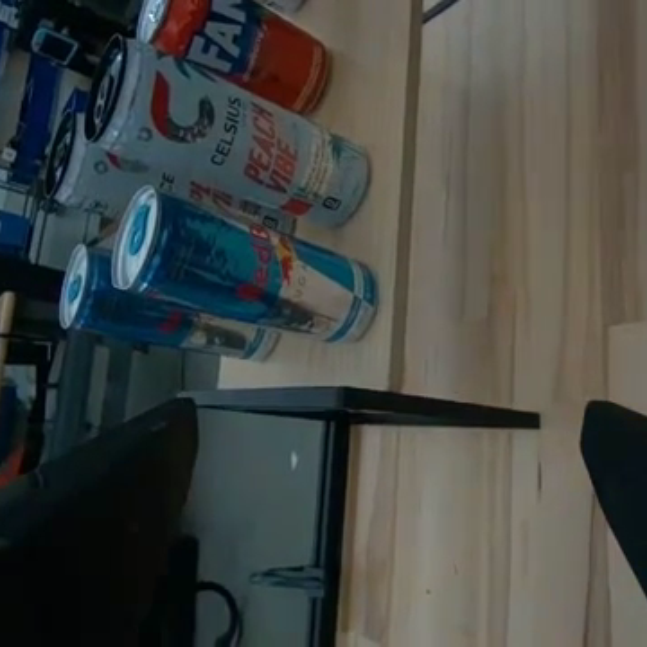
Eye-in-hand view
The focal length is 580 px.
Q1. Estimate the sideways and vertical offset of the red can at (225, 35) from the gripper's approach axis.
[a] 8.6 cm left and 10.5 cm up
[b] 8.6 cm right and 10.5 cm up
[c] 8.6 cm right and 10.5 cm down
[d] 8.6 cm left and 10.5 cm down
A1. a

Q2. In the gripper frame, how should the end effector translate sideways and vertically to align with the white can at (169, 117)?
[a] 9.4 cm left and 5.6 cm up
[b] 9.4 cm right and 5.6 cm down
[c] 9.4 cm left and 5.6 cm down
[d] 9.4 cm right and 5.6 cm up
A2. a

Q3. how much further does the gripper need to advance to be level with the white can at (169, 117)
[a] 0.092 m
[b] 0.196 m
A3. b

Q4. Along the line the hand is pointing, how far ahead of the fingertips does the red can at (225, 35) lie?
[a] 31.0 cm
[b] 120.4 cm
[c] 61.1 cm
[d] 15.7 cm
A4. a

